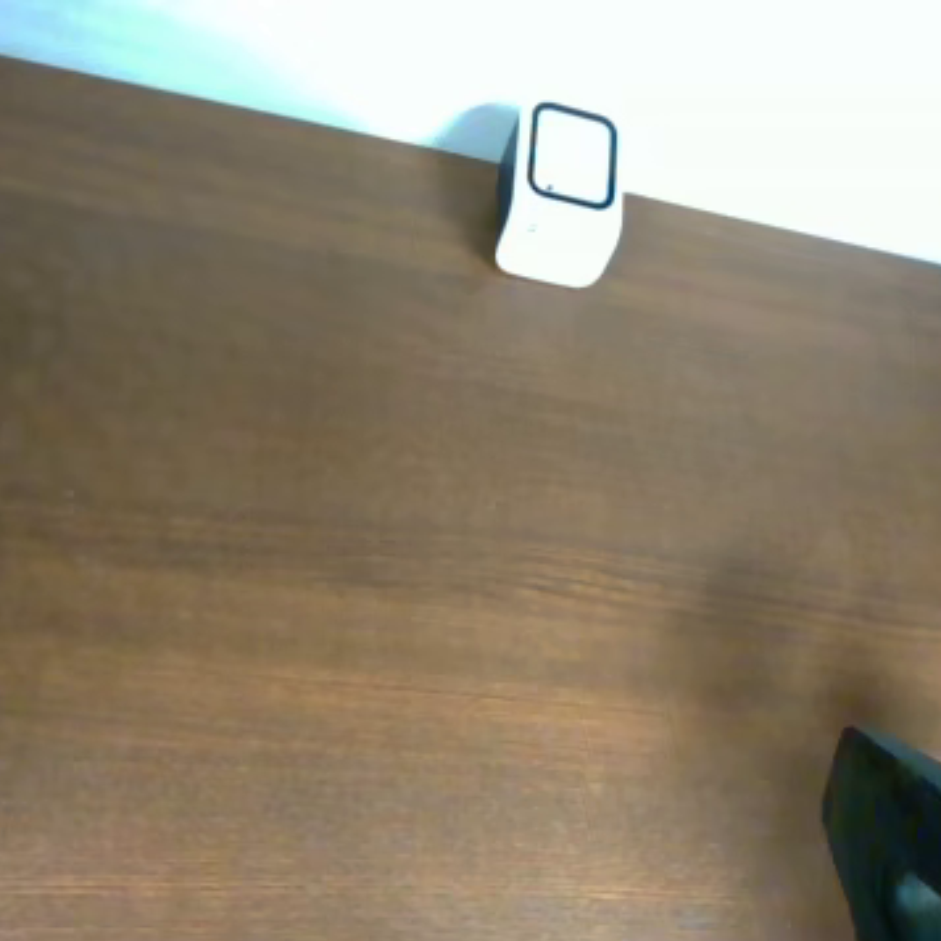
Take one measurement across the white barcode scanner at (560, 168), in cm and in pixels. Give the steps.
Physical span ≈ 13.6 cm
Edge pixels: (557, 283), (563, 106)
Span in the image = √((563 − 557)² + (283 − 106)²) = 177 px
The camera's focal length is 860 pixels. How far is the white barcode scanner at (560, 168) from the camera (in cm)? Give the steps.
Distance = focal length × physical span / span in the image = 860 × 13.6 / 177 = 66.1 cm
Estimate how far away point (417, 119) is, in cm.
72.9
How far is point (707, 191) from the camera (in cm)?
79.3
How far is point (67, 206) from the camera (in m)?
0.608
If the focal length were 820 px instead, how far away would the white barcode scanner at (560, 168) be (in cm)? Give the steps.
Distance = focal length × physical span / span in the image = 820 × 13.6 / 177 = 63.0 cm
